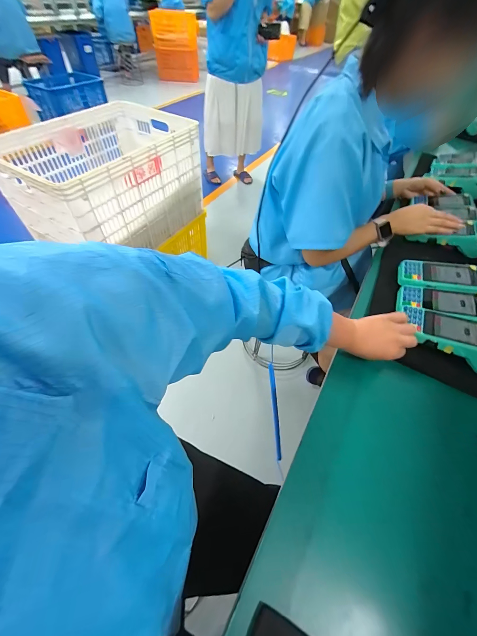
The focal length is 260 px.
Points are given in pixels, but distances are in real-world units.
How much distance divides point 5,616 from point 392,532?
0.424 m

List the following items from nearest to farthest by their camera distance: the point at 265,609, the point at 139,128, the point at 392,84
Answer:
the point at 265,609 → the point at 392,84 → the point at 139,128

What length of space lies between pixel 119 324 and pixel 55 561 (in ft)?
0.443

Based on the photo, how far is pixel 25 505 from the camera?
14.3 centimetres

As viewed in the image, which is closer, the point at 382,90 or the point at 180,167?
the point at 382,90

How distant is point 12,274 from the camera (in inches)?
5.74

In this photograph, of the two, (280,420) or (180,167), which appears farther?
(280,420)

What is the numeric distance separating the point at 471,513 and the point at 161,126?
4.989 ft

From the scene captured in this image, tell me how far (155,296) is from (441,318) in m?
0.524

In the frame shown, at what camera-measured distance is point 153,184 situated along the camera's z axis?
1004 mm

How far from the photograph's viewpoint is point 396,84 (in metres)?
0.517

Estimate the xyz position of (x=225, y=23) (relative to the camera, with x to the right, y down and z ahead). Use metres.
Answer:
(-0.074, -1.719, 1.422)

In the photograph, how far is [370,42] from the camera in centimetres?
44.3

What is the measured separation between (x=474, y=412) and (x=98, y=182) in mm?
1069

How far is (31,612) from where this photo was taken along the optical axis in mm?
146

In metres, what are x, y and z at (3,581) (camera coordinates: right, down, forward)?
(-0.113, 0.125, 0.135)

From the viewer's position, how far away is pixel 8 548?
0.137 metres

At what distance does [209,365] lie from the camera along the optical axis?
1.340 m

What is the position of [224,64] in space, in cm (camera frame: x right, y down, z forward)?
(-9.0, -169.9, 164.9)

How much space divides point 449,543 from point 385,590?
10.4cm

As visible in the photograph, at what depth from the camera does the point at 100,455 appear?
176mm

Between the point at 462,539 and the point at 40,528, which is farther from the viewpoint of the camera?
the point at 462,539

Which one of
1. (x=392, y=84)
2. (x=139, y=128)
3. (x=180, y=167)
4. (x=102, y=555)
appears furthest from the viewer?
(x=139, y=128)
